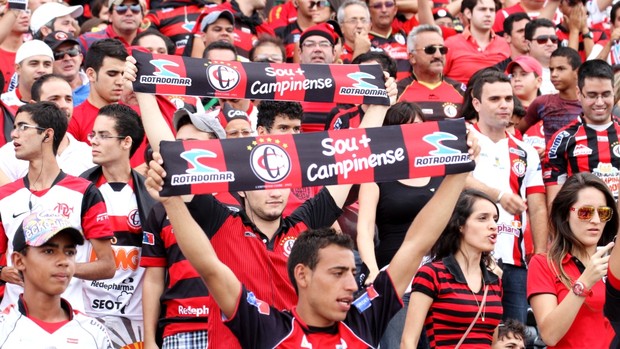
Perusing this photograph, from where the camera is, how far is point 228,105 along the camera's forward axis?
30.7ft

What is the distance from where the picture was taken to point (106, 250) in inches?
275

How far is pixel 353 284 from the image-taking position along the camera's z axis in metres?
5.53

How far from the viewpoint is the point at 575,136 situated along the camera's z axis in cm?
980

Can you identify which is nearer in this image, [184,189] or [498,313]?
[184,189]

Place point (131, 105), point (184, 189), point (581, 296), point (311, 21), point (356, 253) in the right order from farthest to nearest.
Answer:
point (311, 21) > point (131, 105) > point (356, 253) > point (581, 296) > point (184, 189)

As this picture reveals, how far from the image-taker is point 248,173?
17.3 ft

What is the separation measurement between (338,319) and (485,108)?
404cm

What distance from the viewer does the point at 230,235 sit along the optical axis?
6.23m

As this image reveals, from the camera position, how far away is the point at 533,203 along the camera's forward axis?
9250mm

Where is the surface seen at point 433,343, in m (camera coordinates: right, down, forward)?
(0.72, 0.99, 6.89)

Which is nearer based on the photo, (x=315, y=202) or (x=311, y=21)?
(x=315, y=202)

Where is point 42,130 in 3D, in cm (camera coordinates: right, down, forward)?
(-167, -28, 738)

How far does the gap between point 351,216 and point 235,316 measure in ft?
10.8

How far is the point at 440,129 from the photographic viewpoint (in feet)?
18.5

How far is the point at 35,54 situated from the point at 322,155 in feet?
16.5

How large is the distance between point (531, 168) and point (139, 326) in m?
3.43

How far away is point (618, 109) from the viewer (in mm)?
11383

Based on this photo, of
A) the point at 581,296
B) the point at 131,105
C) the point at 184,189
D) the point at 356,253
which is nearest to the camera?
the point at 184,189

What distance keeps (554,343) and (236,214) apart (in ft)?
6.47

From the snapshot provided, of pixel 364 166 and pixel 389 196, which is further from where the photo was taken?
pixel 389 196

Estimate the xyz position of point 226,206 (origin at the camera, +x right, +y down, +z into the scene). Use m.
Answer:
(-0.46, 0.17, 6.45)

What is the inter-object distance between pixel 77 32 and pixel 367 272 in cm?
566
